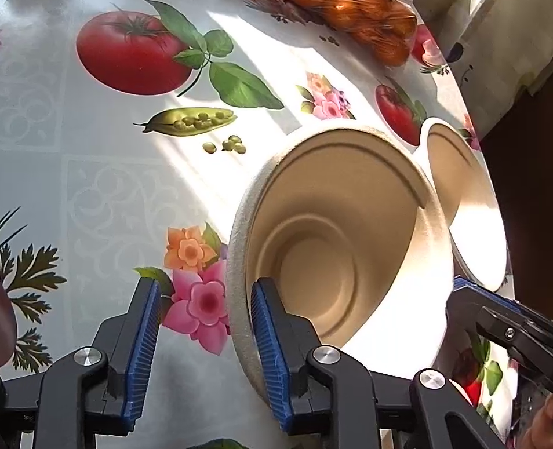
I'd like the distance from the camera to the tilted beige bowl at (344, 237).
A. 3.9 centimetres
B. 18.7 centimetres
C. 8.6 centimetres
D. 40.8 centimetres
B
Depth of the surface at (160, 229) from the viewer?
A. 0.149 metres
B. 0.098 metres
A
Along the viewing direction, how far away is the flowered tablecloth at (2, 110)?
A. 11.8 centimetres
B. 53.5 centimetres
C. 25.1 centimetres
A
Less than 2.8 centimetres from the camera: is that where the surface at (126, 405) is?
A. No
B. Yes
A
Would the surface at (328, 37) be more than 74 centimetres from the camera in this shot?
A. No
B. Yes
A
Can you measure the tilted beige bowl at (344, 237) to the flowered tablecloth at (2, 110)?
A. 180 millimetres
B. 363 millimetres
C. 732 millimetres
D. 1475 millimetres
A
